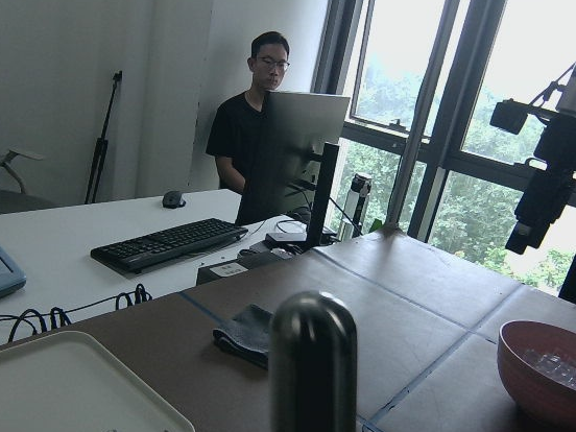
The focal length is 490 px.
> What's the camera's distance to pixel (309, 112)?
1.250 m
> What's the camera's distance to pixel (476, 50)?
2.624 m
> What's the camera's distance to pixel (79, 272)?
1.044 m
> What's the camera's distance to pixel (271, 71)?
2.424 m
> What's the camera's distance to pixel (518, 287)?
1.233 m
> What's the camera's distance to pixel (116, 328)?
0.720 m
